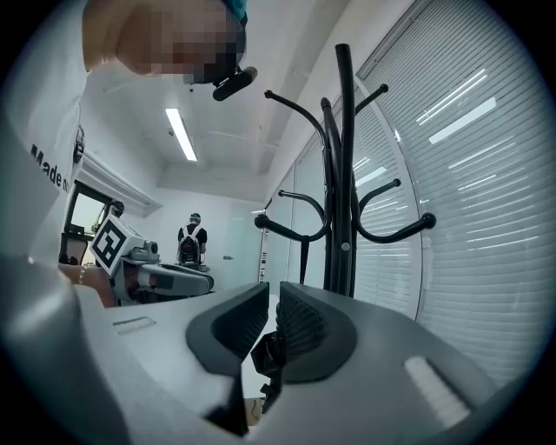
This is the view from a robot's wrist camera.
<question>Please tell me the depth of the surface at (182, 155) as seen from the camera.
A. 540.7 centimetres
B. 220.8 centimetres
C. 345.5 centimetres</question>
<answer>C</answer>
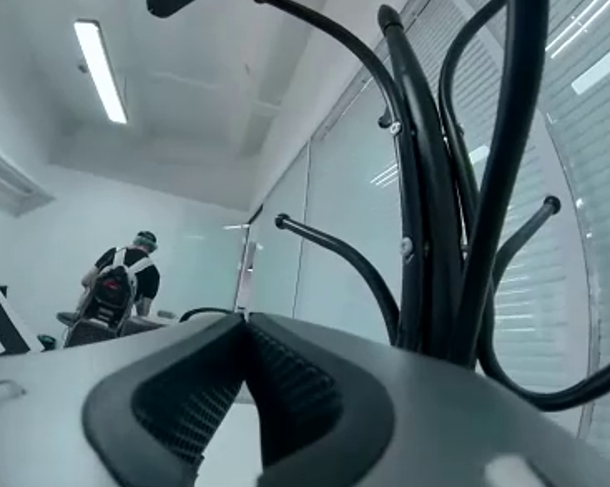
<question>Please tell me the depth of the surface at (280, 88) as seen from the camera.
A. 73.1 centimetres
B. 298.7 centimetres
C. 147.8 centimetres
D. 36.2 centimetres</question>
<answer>B</answer>
